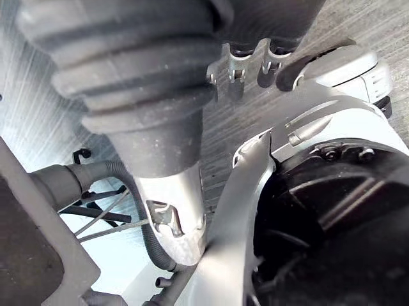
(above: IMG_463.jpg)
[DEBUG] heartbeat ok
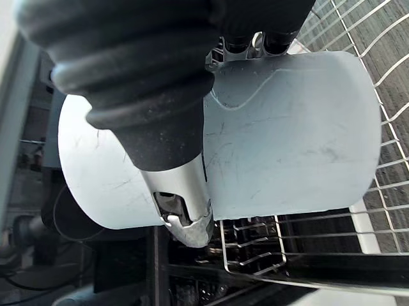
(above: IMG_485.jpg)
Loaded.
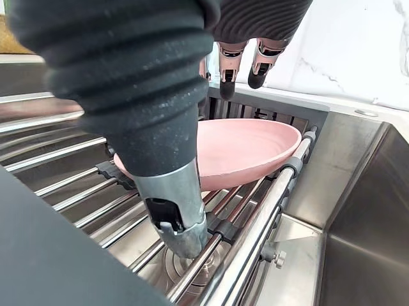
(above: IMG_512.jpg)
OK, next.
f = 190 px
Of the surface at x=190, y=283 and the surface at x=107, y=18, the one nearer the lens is the surface at x=107, y=18.
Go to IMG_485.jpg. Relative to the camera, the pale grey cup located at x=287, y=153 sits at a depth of 8.3 centimeters.
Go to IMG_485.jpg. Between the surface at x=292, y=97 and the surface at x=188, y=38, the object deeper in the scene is the surface at x=292, y=97.
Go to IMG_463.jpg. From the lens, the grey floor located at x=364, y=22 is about 42.1 centimeters away.
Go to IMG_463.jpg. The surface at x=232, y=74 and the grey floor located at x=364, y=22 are 49.9 centimeters apart.
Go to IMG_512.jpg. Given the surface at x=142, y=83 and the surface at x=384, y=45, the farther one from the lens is the surface at x=384, y=45.
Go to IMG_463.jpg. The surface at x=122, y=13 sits 3.3 centimeters from the camera.
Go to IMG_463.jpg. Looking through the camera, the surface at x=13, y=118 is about 126.4 centimeters away.
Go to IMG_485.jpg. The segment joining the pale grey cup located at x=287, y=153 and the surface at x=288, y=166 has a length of 0.6 centimeters.
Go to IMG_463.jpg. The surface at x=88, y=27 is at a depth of 3.3 centimeters.
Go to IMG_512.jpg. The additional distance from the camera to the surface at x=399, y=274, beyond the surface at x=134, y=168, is 8.1 centimeters.
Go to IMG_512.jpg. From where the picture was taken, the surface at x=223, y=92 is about 19.6 centimeters away.
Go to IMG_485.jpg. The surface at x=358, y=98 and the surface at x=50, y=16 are 10.7 centimeters apart.
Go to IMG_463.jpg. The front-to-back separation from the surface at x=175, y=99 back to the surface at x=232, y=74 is 10.2 centimeters.
